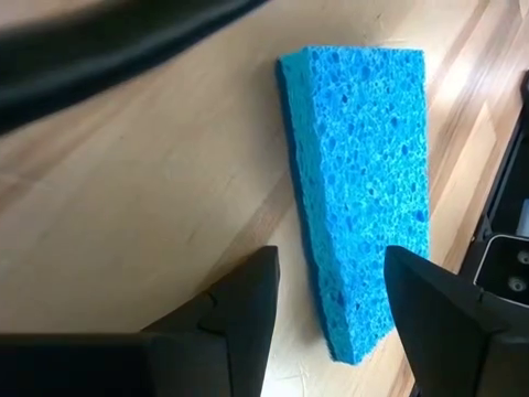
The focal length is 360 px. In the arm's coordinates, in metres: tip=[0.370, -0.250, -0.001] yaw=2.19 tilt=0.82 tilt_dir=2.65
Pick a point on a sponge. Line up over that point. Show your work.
Sponge: pixel (359, 181)
Spot straight below the gripper: (326, 263)
Offset right in the picture ≈ 0.011 m
Offset up in the picture ≈ 0.025 m
Picture right, in the arm's axes = (cos(yaw), sin(yaw)) = (cos(2.19), sin(2.19)) = (-0.580, 0.814)
Picture up, in the arm's axes = (-sin(yaw), cos(yaw)) = (-0.814, -0.580)
Move = offset right · picture right + offset up · picture up = 0.011 · (-0.580, 0.814) + 0.025 · (-0.814, -0.580) = (-0.027, -0.006) m
Target = tip + move = (0.370, -0.250) + (-0.027, -0.006) = (0.343, -0.256) m
Distance to move = √((-0.027)² + (-0.006)²) = 0.028 m
Already lined up (within 0.02 m)? 0.028 ≥ 0.02, so no
